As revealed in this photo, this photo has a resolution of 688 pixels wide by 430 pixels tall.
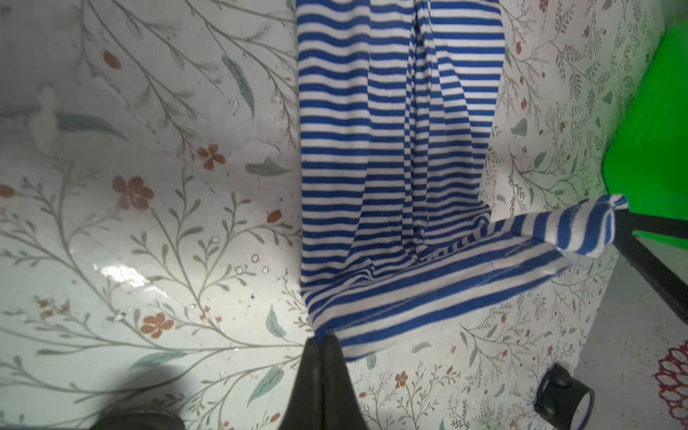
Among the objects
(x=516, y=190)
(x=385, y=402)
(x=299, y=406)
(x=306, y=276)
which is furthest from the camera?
(x=516, y=190)

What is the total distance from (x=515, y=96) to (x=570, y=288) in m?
0.359

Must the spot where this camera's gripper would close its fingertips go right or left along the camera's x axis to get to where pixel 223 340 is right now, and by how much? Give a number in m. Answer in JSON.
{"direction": "left", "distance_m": 0.074}

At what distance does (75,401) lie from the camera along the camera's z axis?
13.8 centimetres

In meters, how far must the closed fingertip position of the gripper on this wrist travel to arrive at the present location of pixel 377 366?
0.177

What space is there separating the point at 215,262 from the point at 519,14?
1.171 feet

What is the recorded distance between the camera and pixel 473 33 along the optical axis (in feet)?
0.666

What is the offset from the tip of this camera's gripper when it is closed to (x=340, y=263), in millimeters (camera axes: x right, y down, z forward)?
(8, -14, 94)

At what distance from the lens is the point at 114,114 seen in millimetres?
128

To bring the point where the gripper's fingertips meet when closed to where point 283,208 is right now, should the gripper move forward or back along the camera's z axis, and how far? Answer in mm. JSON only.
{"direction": "forward", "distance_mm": 76}

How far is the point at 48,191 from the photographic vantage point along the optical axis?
0.121 metres

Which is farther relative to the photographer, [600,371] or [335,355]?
[600,371]

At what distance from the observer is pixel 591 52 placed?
313 mm

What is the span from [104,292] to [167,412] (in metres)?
0.085

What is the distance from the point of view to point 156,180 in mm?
139

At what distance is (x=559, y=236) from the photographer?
5.76 inches

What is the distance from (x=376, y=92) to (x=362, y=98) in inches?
0.69

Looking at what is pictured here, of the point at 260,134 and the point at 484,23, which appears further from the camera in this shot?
the point at 484,23

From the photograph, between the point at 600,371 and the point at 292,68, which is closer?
the point at 292,68

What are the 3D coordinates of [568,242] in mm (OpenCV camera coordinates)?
(144, 17, 144)

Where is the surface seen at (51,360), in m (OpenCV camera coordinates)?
(-0.152, 0.076, 0.131)

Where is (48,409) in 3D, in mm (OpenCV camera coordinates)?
(-156, 103, 133)

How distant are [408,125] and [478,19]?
10.5cm

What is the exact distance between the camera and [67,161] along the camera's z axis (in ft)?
0.402

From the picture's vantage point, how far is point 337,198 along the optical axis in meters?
0.180

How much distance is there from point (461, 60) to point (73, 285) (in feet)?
1.012

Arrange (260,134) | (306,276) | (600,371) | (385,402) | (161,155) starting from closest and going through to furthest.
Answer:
(161,155) → (260,134) → (306,276) → (385,402) → (600,371)
